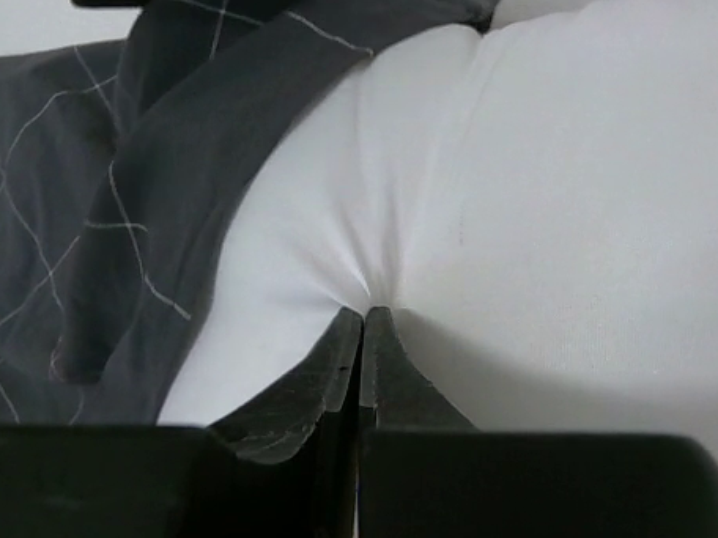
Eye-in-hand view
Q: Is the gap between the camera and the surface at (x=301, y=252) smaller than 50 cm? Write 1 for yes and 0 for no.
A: 1
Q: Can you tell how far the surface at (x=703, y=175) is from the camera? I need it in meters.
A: 0.189 m
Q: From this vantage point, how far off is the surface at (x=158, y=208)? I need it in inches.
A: 9.2 in
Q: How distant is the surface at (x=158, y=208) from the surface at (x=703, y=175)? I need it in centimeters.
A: 19.0 cm
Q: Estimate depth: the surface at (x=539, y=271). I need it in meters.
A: 0.190 m
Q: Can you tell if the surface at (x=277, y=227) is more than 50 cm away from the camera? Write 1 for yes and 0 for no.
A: 0
